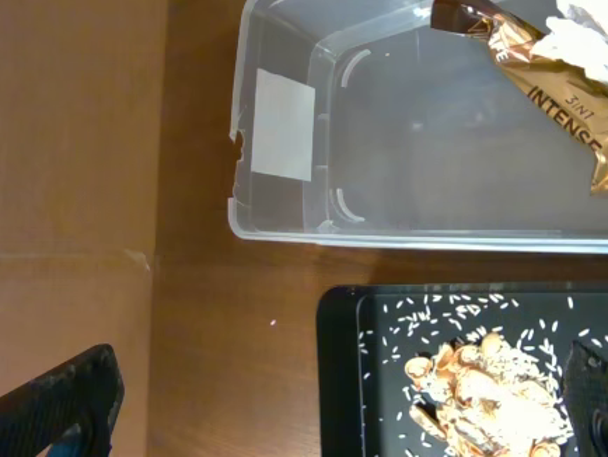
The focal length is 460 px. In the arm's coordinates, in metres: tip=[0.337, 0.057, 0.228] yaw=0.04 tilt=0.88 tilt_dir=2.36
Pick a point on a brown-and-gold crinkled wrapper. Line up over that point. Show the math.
Brown-and-gold crinkled wrapper: at (573, 98)
Where the gripper would land: (586, 308)
Error right in the image ~ 0.008 m, after correcting for the viewing angle (in raw pixels, the point is left of the landing spot)
Error up in the image ~ 0.119 m
Image right, in the arm's axes = (cos(yaw), sin(yaw)) = (cos(0.04), sin(0.04)) = (0.999, 0.040)
Image up, in the arm's axes = (-sin(yaw), cos(yaw)) = (-0.040, 0.999)
Move = error right * image right + error up * image up = 0.008 * (0.999, 0.040) + 0.119 * (-0.040, 0.999) = (0.003, 0.119) m
New position = tip + move = (0.337, 0.057) + (0.003, 0.119) = (0.340, 0.176) m
Length of the move = sqrt(0.003**2 + 0.119**2) = 0.119 m
Already lined up (within 0.02 m)? 0.119 >= 0.02, so no
